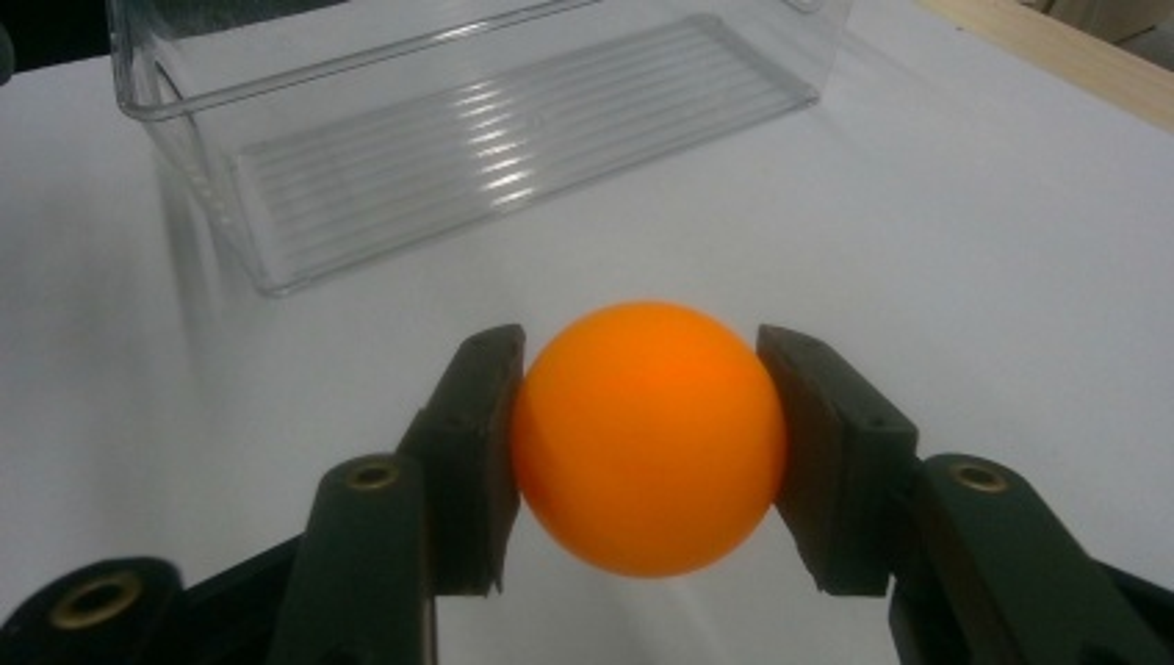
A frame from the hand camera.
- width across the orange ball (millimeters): 36
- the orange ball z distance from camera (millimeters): 67
